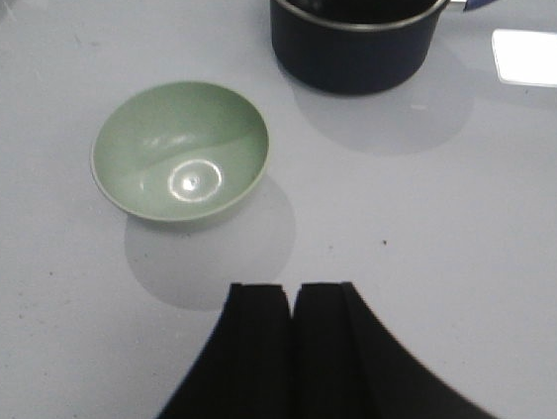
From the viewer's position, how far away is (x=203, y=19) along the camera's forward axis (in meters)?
0.52

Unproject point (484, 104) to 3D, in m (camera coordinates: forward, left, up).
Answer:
(0.458, -0.195, 0.099)

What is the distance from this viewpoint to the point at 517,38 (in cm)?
50.3

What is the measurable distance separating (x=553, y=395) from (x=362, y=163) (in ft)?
0.71

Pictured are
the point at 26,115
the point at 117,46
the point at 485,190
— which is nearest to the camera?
the point at 485,190

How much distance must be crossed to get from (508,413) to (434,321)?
0.07 m

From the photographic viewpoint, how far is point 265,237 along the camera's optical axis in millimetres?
389

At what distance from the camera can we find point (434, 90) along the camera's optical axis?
18.41 inches

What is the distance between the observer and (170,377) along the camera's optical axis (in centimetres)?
33.8

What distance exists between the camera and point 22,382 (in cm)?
33.7

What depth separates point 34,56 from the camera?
19.34 inches

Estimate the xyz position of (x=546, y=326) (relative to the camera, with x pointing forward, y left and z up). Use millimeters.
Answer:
(355, -192, -83)

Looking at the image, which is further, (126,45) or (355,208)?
(126,45)

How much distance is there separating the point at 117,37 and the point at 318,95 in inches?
8.70

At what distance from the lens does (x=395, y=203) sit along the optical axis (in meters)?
0.41

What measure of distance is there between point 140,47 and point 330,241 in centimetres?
28.7

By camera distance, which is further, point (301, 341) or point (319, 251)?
point (319, 251)

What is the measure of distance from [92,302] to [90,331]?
21mm

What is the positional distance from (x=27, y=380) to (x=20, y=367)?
0.01 metres

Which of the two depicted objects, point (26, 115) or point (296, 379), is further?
point (26, 115)

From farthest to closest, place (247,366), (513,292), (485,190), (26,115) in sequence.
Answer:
(26,115) → (485,190) → (513,292) → (247,366)

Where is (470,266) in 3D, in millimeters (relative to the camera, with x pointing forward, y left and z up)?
(377, -147, -44)

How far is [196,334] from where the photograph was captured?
1.156ft
